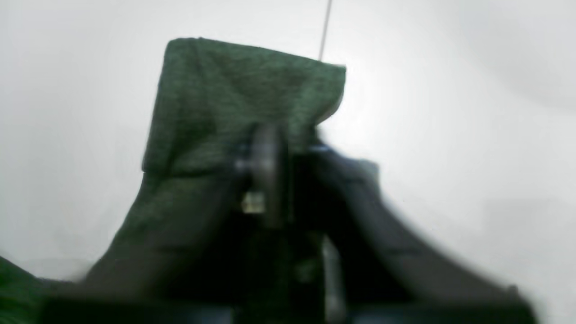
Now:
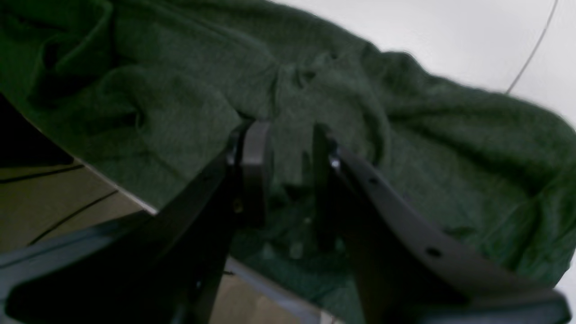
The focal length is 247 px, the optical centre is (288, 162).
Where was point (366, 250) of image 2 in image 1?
on the gripper
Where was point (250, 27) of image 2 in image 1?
out of view
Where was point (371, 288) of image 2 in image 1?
on the gripper
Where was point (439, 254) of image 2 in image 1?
on the gripper
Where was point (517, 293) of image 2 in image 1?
on the gripper
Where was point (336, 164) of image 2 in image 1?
moved
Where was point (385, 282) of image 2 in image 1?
on the gripper
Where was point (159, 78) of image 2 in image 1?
out of view
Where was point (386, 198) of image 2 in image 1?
on the gripper
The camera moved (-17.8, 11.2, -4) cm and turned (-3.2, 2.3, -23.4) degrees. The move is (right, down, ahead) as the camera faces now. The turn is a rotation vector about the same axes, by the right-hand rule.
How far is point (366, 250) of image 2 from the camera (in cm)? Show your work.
Same point in image 1: it moves with the camera, so can't triangulate
Estimated depth ≈ 7.6 cm
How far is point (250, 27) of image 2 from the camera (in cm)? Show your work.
Same point in image 1: out of view, so can't triangulate
Estimated depth ≈ 17.1 cm
